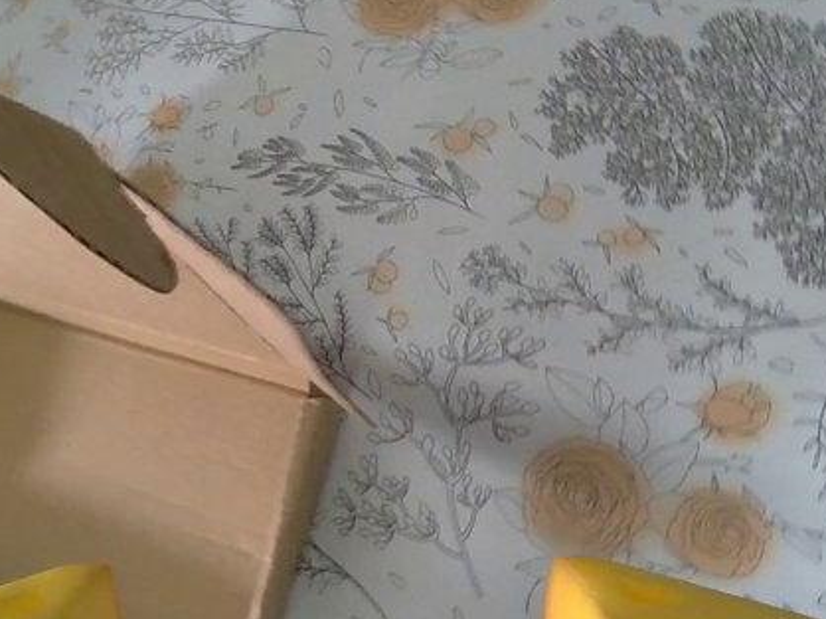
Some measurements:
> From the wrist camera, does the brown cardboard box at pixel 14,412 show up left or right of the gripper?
left
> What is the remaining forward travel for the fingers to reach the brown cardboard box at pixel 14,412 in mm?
205
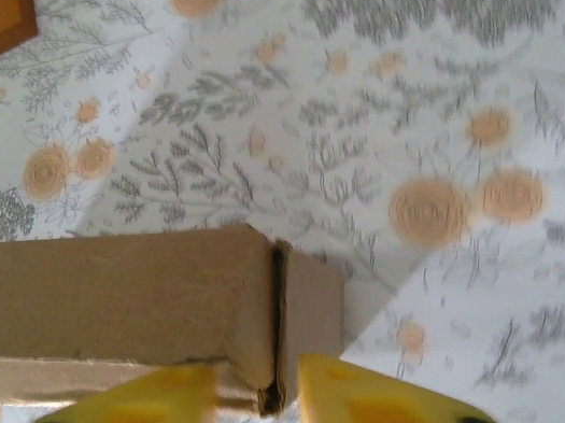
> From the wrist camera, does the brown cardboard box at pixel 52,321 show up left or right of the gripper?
left
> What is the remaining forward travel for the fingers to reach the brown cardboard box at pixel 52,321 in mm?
15
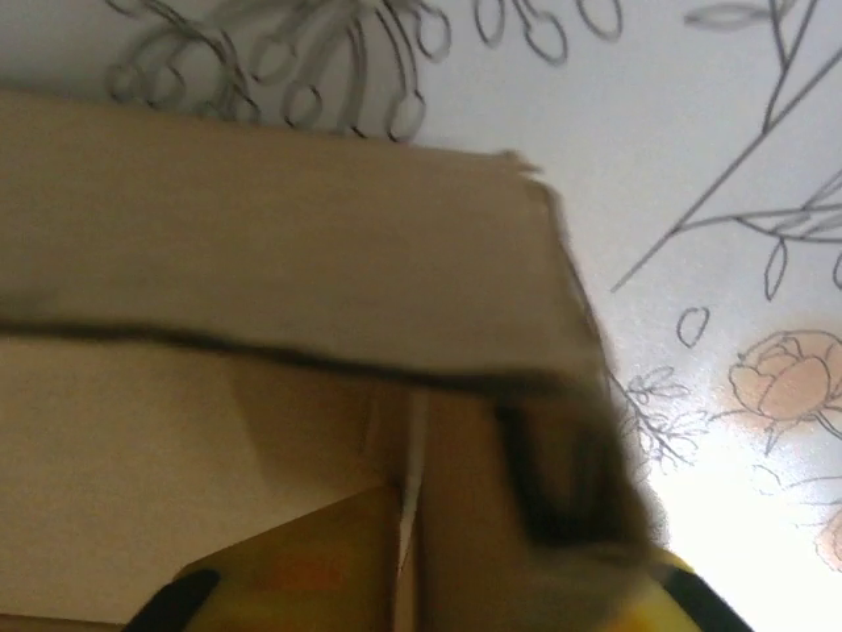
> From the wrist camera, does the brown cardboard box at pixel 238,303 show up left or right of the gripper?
left
